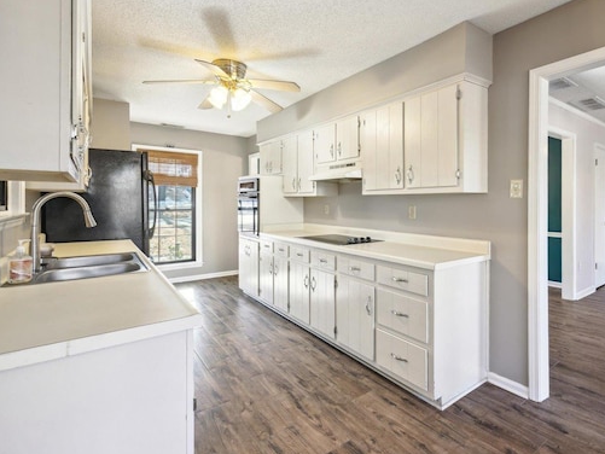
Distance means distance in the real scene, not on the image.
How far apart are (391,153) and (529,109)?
1.02 meters

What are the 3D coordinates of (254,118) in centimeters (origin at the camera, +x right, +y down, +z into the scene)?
(-68, -156, 516)

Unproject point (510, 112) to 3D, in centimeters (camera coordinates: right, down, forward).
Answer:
(145, -79, 235)

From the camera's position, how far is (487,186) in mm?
2466

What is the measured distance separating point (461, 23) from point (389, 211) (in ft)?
5.33

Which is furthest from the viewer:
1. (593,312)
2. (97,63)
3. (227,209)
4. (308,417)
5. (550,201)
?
(227,209)

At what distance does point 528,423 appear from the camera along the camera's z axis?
6.43ft

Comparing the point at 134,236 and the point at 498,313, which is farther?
the point at 134,236

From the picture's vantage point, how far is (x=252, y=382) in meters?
2.58

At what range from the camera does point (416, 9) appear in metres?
2.24

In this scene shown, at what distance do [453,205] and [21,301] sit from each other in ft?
8.74

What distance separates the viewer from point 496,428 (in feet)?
6.34

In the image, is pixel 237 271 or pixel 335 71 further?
pixel 237 271

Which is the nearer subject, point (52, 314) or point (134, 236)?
point (52, 314)

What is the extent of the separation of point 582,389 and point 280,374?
7.08 ft

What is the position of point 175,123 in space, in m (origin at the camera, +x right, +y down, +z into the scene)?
(-1.92, -1.58, 5.55)

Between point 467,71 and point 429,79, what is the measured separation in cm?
31

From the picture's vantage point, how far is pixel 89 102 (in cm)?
273

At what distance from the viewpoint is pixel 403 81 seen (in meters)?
2.81

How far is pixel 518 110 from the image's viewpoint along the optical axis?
7.54 feet

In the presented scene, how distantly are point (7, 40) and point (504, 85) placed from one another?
266 centimetres

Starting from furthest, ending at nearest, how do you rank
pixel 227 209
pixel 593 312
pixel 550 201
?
1. pixel 227 209
2. pixel 550 201
3. pixel 593 312

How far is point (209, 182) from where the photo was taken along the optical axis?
6.15 metres
